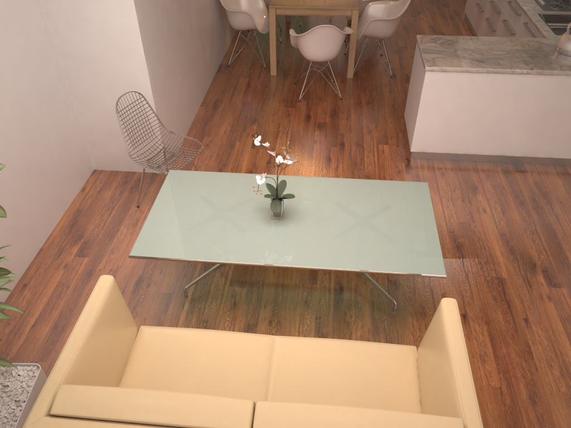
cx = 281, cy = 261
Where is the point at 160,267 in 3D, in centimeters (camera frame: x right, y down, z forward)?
(-91, 4, 367)

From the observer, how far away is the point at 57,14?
3693 mm

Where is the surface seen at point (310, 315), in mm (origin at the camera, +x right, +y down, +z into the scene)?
(195, 364, 3324)

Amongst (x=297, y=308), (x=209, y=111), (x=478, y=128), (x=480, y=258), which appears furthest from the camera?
(x=209, y=111)

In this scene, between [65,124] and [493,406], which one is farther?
[65,124]

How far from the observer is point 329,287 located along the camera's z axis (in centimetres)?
351

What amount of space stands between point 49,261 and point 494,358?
321 cm

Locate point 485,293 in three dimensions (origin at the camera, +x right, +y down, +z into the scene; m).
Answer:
(1.43, 0.22, 3.46)

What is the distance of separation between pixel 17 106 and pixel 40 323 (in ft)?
5.01

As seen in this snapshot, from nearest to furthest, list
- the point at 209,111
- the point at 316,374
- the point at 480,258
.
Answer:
1. the point at 316,374
2. the point at 480,258
3. the point at 209,111

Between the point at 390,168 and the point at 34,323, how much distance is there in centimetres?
325

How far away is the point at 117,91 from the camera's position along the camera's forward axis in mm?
4072

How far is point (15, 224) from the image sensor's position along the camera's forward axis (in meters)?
3.51

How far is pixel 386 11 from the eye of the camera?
237 inches

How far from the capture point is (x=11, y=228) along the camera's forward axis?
3.47 meters

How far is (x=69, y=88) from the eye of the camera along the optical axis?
4.10 m

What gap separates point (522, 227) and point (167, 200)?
2.80 metres

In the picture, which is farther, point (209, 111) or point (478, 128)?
point (209, 111)

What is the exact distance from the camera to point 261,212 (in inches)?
127

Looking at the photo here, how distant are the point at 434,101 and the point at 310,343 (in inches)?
108

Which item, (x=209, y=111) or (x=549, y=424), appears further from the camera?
(x=209, y=111)

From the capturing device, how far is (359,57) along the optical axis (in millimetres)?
6032

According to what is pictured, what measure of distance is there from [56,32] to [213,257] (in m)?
2.35
